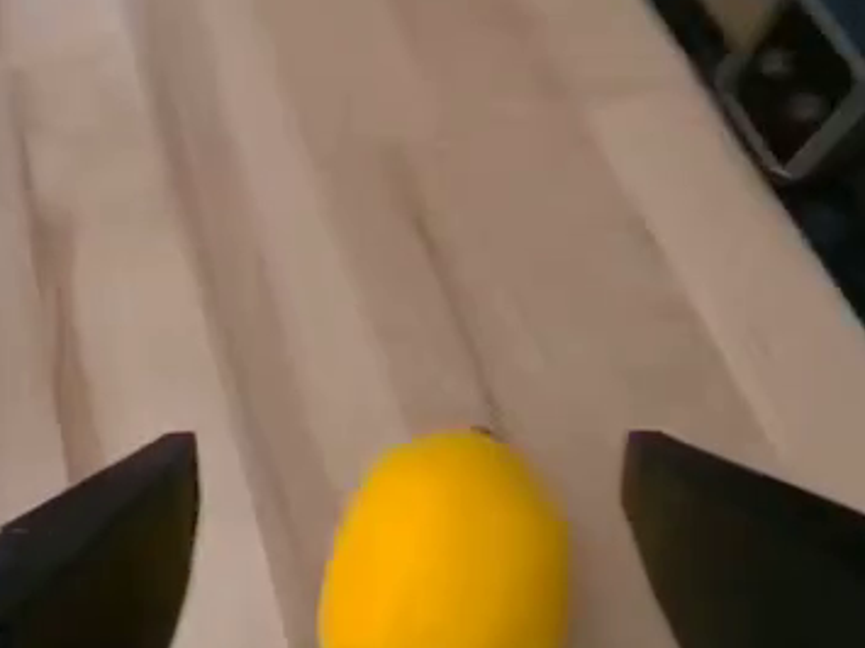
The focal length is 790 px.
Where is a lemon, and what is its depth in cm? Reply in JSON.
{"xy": [444, 588], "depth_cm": 15.5}
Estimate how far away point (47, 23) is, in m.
0.29
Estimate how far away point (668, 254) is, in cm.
24.2
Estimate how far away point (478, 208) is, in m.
0.25
